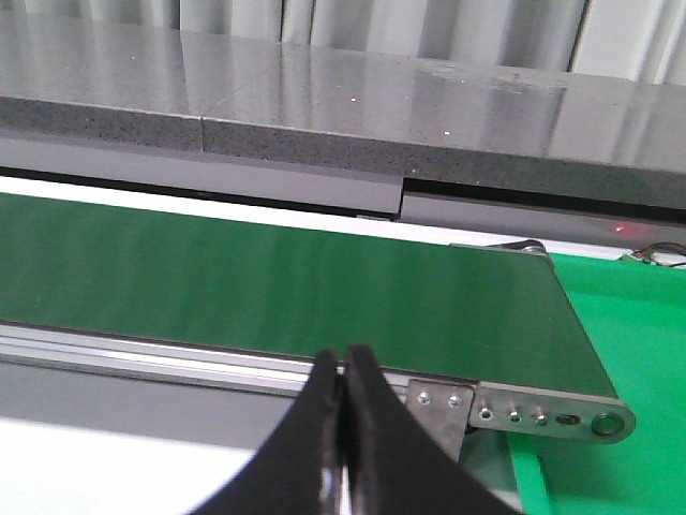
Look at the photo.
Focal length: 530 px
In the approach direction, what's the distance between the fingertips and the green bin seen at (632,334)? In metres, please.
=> 0.287
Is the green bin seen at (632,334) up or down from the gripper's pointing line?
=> down
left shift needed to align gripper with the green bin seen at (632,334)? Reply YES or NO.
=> NO.
